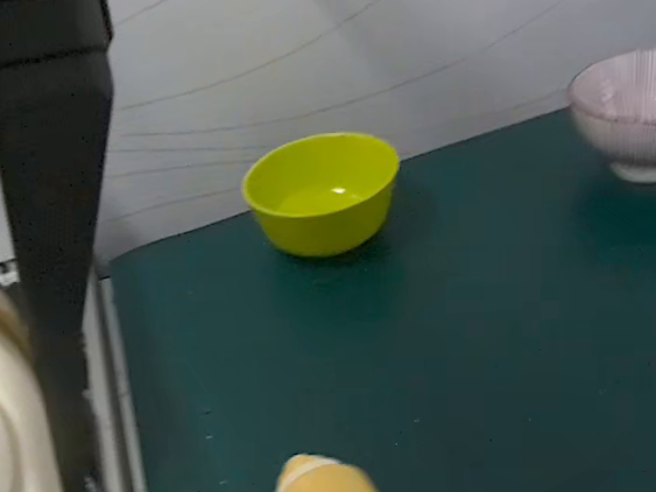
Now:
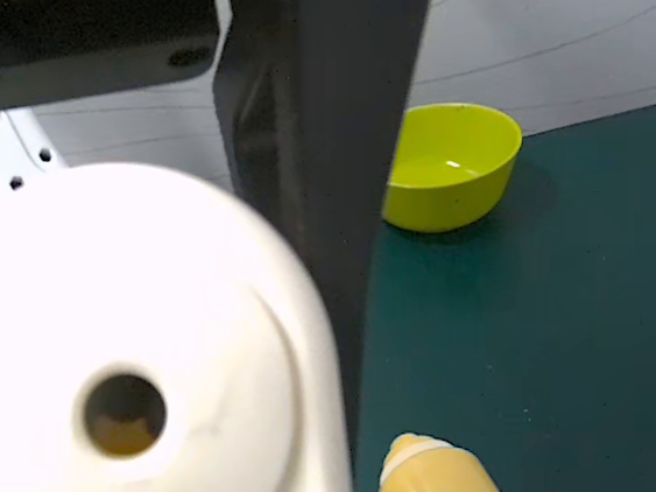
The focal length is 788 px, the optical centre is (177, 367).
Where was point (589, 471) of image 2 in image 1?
[473, 472]
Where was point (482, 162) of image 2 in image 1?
[365, 187]
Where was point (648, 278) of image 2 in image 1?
[520, 285]
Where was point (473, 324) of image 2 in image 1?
[364, 342]
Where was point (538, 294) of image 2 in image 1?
[422, 308]
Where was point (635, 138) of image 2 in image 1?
[503, 154]
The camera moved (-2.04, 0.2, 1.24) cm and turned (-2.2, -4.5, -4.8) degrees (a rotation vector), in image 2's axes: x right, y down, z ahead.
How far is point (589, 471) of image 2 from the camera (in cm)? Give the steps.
In image 1: (473, 472)
Lens distortion: small, but non-square pixels can throw off triangulation
Estimated depth ≈ 40.0 cm
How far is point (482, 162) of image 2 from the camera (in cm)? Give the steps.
In image 1: (365, 187)
Lens distortion: small, but non-square pixels can throw off triangulation
Estimated depth ≈ 58.1 cm
